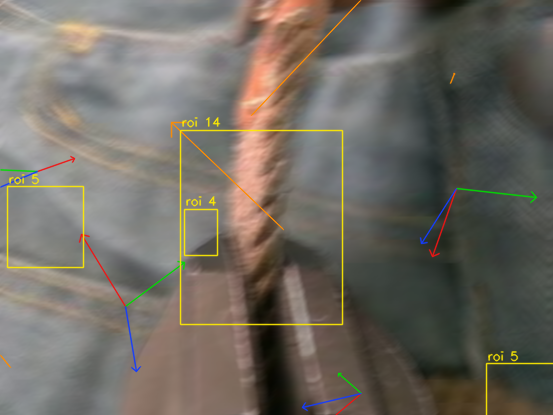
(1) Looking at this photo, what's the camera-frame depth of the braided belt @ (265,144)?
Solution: Maybe 7.9cm.
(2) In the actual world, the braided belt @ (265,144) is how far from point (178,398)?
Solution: Around 3.5cm.
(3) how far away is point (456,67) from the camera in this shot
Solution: Around 11.8cm.
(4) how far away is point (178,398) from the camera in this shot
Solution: It's about 6.0cm away.
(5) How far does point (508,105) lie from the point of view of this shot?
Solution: Its depth is about 11.0cm.
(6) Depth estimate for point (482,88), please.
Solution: That's 11.4cm.
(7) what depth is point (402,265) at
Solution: Somewhere near 11.5cm.
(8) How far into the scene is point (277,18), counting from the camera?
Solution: Looks like 8.3cm.
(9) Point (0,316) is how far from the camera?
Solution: About 13.2cm from the camera.
